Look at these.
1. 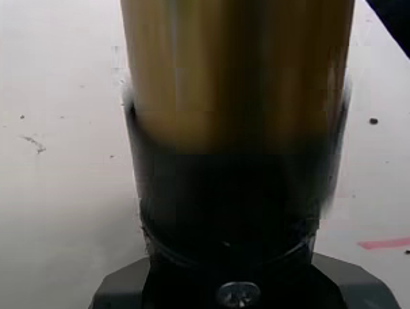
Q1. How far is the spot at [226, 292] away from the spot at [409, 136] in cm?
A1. 8.5

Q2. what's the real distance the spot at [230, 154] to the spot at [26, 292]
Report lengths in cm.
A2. 5.8

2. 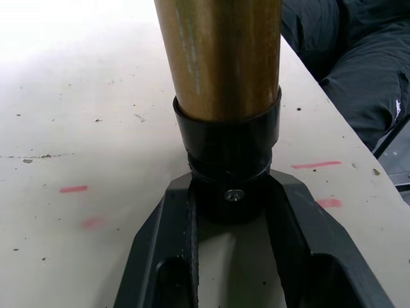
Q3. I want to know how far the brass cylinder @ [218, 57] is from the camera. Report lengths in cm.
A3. 5.5

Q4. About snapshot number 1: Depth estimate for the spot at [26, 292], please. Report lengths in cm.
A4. 9.9

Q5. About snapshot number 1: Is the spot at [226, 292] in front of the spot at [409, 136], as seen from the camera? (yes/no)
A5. Yes

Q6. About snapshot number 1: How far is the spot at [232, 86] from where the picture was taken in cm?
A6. 6.0

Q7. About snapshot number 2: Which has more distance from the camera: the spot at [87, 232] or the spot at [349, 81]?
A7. spot at [349, 81]

